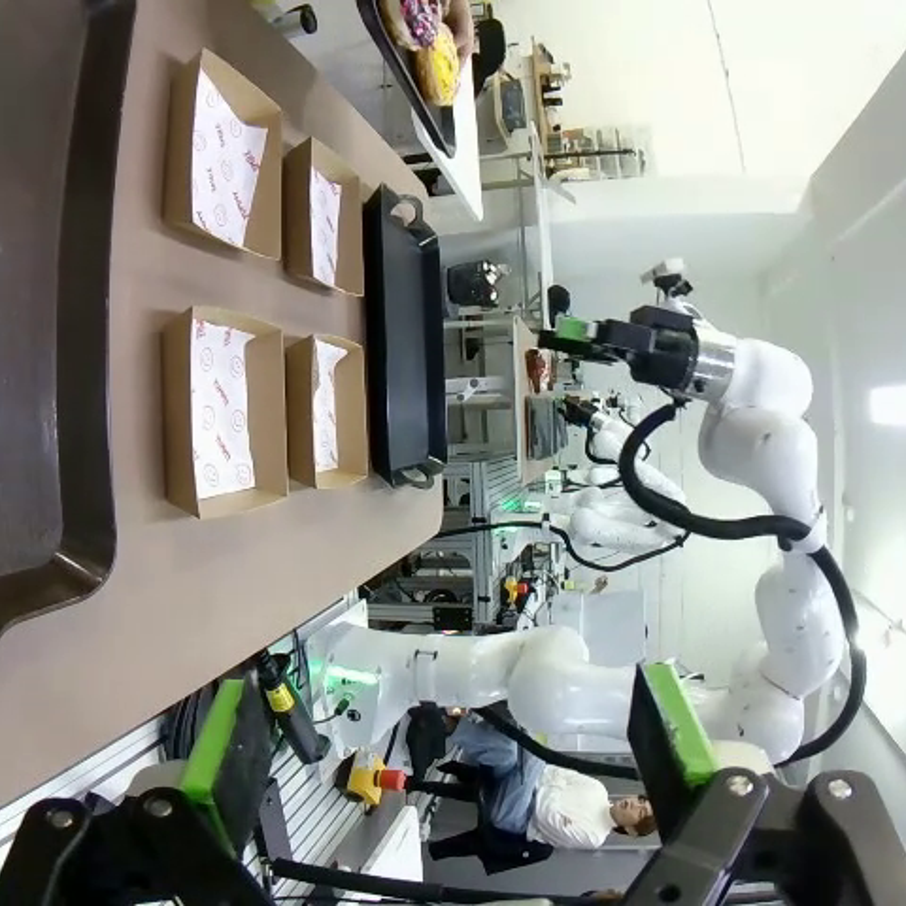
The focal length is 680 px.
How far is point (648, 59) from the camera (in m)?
3.655
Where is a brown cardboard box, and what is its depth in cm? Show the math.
Position in the image: (263, 367)
Edge pixels: (221, 309), (227, 513)
Size in the image = sqrt((227 - 221)^2 + (513 - 309)^2) = 204 px
True size: about 15.7 cm
Distance = focal length * true size / size in the image = 680 * 15.7 / 204 = 52.3 cm
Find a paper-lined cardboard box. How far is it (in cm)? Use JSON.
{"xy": [335, 212], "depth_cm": 73.2}
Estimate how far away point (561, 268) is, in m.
4.749
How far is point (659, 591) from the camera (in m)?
4.227
